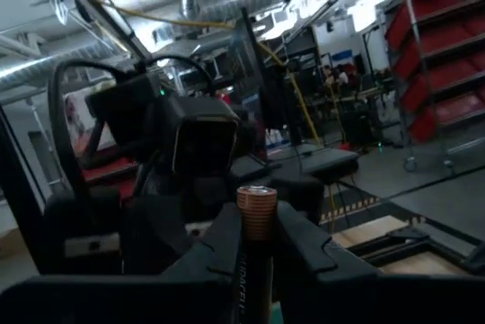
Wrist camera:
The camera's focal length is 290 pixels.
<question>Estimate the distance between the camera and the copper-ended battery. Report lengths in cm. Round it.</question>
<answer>Approximately 9 cm</answer>
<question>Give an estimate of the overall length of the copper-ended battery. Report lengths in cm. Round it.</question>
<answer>Approximately 2 cm</answer>
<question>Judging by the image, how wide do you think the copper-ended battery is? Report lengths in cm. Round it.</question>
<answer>Approximately 1 cm</answer>
